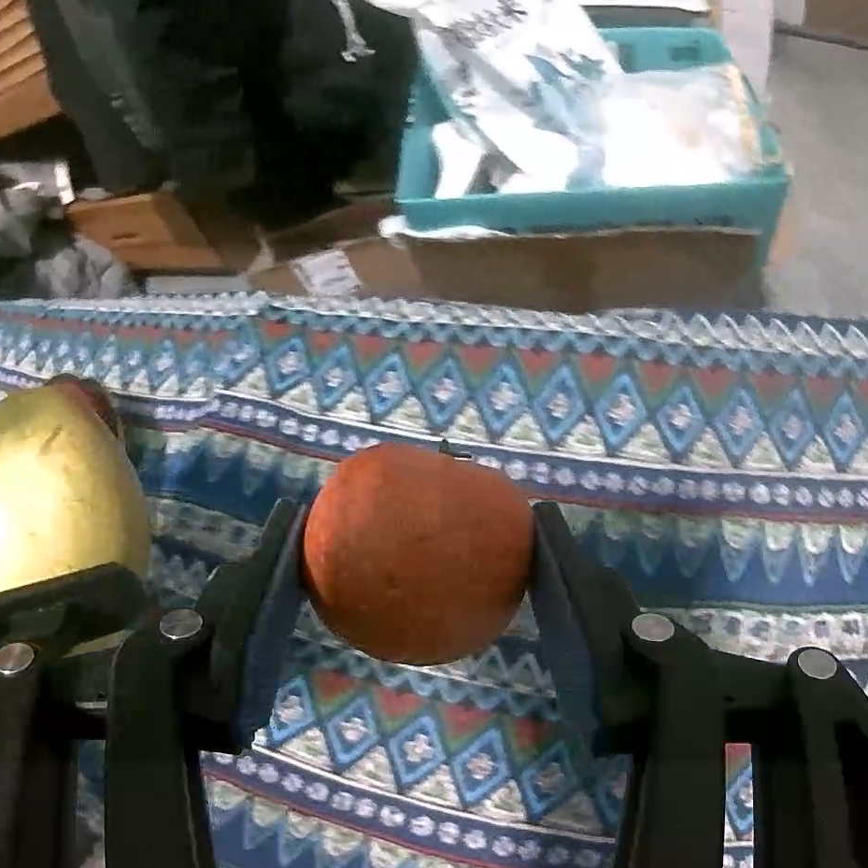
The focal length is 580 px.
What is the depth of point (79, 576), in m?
0.114
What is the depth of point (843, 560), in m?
0.241
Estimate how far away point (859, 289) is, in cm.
69.5
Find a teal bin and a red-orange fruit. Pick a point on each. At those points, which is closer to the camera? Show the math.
Teal bin: pixel (747, 205), depth ≈ 41.5 cm
Red-orange fruit: pixel (415, 537), depth ≈ 9.5 cm
Depths: 9.5 < 41.5
Closer: red-orange fruit
